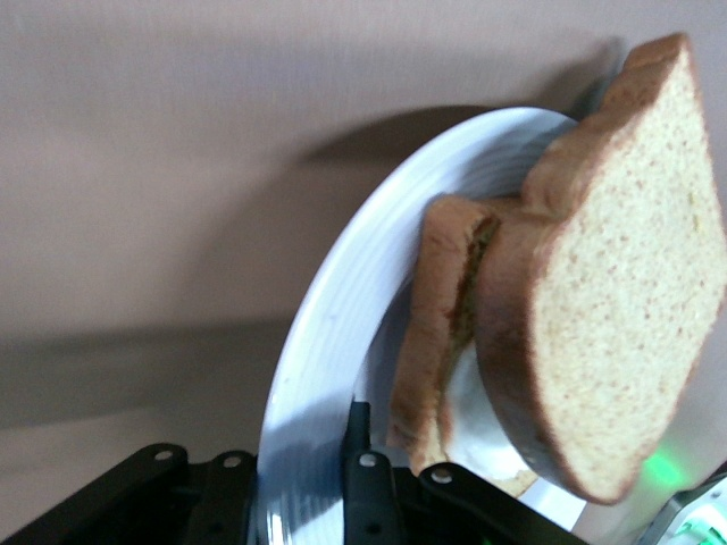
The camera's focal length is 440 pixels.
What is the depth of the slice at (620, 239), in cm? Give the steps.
Actual size ≈ 14.0 cm
Opposite edges: (524, 459), (694, 74)
Apparent size = √((694 − 524)² + (459 − 74)²) = 421 px
Distance from the camera = focal length × actual size / apparent size = 440 × 14.0 / 421 = 14.6 cm
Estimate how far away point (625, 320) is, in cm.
14.7
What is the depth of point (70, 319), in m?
0.14
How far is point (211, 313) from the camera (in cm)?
16.2
